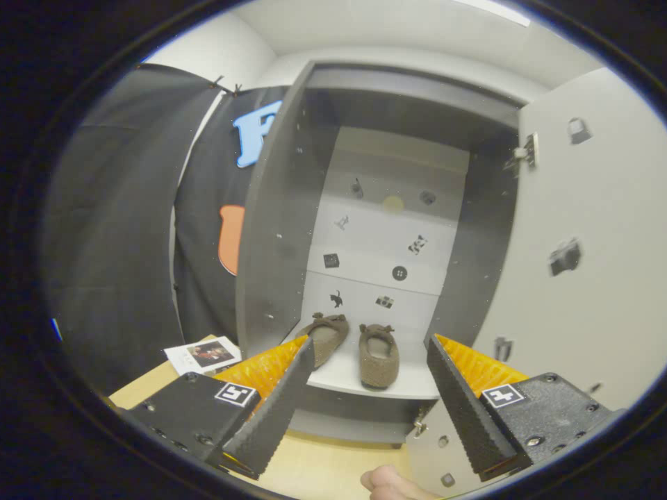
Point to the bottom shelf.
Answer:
[342,378]

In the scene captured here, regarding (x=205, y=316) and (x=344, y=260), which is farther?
(x=205, y=316)

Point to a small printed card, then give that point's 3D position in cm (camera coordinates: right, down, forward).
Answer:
(203, 353), at (-46.1, 39.1, 57.8)

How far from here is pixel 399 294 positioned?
1.813 feet

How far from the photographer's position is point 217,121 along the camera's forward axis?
85.9cm

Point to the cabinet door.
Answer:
(597, 243)

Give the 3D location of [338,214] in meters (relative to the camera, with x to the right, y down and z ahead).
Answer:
(0.010, -0.104, 0.566)

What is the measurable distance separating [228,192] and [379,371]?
3.127 feet

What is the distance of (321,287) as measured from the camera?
58.7cm

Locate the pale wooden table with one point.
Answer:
[328,466]

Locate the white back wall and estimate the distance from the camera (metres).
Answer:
(390, 236), 0.545 metres

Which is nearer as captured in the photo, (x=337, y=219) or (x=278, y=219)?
(x=278, y=219)

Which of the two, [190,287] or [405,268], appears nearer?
[405,268]

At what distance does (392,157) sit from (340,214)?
0.226 metres

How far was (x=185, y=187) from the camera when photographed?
900mm

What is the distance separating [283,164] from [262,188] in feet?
0.212

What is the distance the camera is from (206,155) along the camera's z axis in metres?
0.884

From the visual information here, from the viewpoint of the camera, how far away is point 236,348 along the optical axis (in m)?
0.676

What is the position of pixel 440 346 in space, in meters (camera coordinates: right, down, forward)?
(0.067, 0.073, 0.119)

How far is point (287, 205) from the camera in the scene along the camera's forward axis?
1.233 ft

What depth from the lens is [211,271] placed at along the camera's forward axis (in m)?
0.932

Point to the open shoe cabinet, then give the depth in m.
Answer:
[279,229], 0.374 m

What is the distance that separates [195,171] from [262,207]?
36.85 inches
